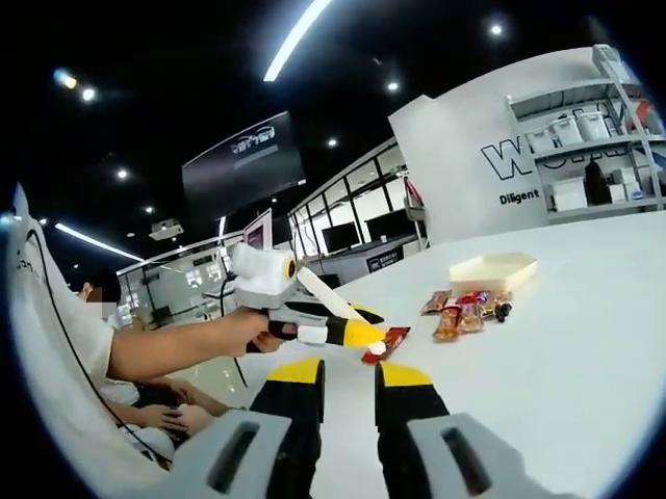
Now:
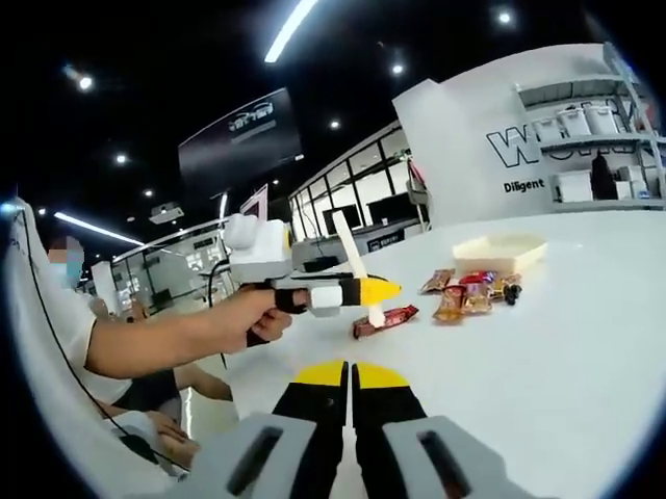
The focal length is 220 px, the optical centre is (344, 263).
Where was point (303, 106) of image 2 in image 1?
[301, 125]
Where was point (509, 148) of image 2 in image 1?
[503, 160]
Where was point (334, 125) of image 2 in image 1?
[332, 143]
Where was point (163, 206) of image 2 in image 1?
[164, 222]
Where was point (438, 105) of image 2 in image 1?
[433, 121]
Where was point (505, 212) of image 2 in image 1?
[501, 225]
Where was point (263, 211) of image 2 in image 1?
[268, 236]
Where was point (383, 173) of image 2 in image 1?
[380, 189]
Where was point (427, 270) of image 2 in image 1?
[426, 293]
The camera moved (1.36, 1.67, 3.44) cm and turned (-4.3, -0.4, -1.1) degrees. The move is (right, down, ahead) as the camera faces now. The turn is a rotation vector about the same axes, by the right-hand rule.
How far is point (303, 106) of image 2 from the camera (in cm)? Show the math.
Same point in image 1: (301, 125)
Lens distortion: too large to triangulate
Estimated depth ~ 258.2 cm
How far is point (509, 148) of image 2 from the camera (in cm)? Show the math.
Same point in image 1: (503, 160)
Lens distortion: too large to triangulate
Estimated depth ~ 170.3 cm
